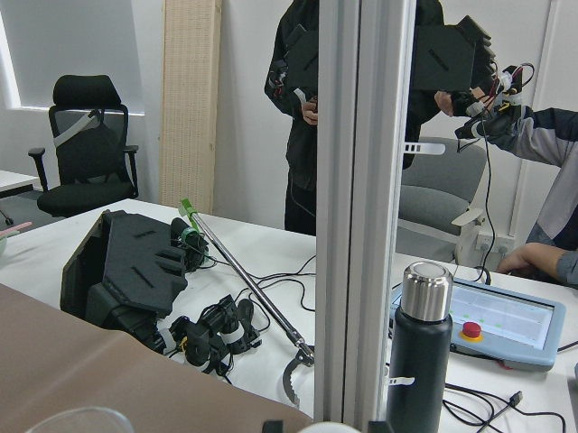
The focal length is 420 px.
Does the spot at pixel [455, 316] or the spot at pixel [219, 35] sit farther from the camera?
[1] the spot at pixel [219, 35]
[2] the spot at pixel [455, 316]
1
Guess how far the spot at pixel [432, 227] is from the lens.
[1] 108.6 cm
[2] 390.8 cm
[3] 206.0 cm
3
what depth is the spot at pixel [406, 318] at
[1] 33.5 cm
[2] 51.2 cm
[3] 22.0 cm
2
The spot at pixel [13, 301] closer than 150 cm to the lens?
[1] Yes
[2] No
1
Which is farther out, the spot at pixel [354, 352] or the spot at pixel [284, 406]?
[1] the spot at pixel [284, 406]
[2] the spot at pixel [354, 352]
1
